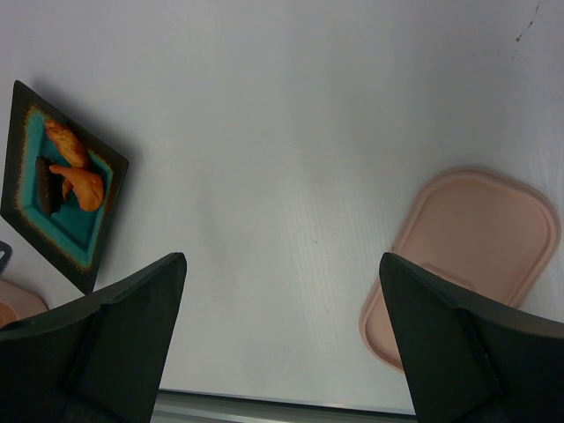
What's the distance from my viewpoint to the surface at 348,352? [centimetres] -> 33.4 centimetres
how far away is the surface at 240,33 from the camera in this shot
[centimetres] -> 31.4 centimetres
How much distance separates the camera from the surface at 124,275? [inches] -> 17.5 inches
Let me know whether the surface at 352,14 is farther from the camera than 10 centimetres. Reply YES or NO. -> YES
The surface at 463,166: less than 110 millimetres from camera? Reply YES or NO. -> NO
